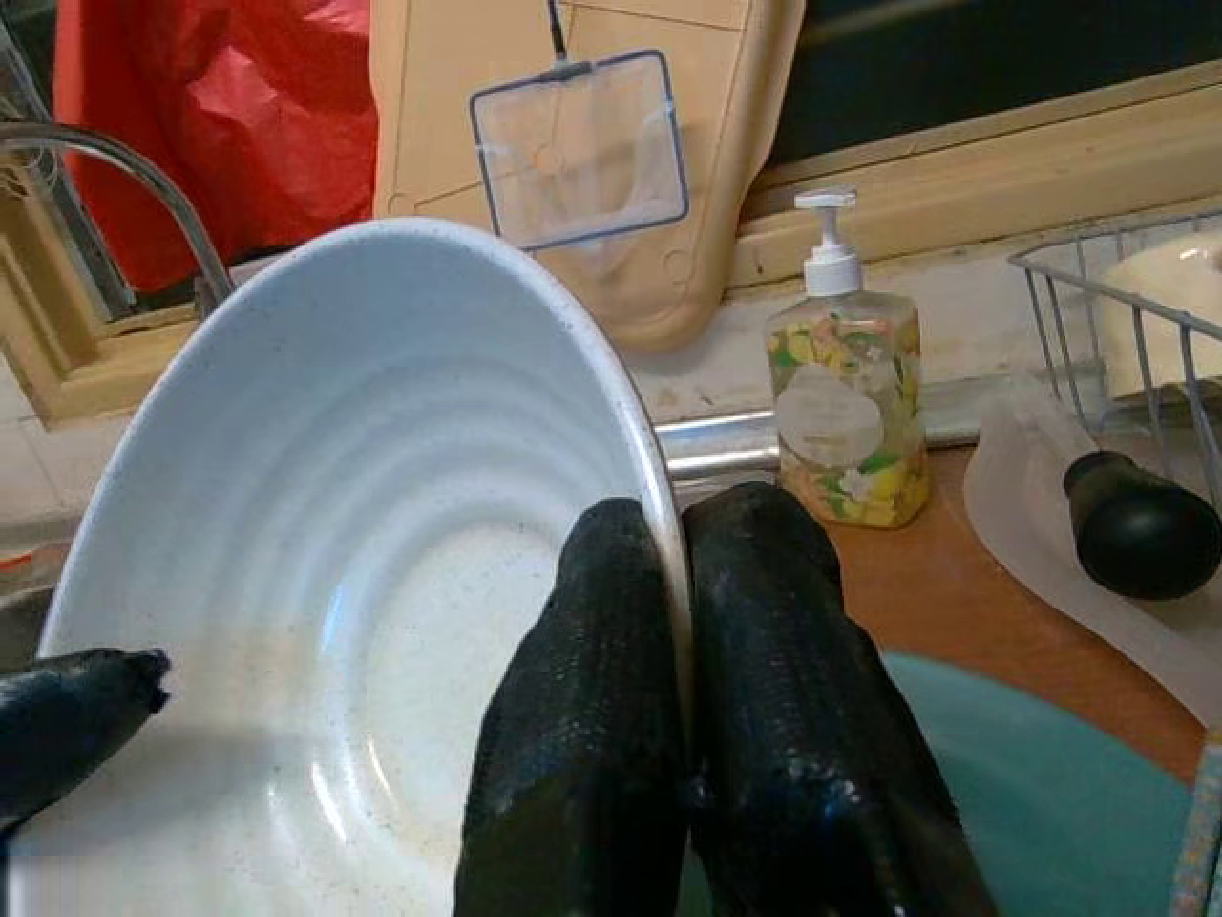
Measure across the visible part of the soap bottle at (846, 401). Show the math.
True span ≈ 18.2 cm
Endpoints: (833, 189), (855, 524)
Span in pixels = √((855 - 833)² + (524 - 189)²) = 336 px
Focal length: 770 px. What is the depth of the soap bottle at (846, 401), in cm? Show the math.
Distance = focal length · true span / span in pixels = 770 · 18.2 / 336 = 41.7 cm
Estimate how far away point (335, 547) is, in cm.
18.7
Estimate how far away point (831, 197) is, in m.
0.394
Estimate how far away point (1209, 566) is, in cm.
27.9
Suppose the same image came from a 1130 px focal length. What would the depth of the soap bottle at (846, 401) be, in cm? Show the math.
Distance = focal length · true span / span in pixels = 1130 · 18.2 / 336 = 61.2 cm
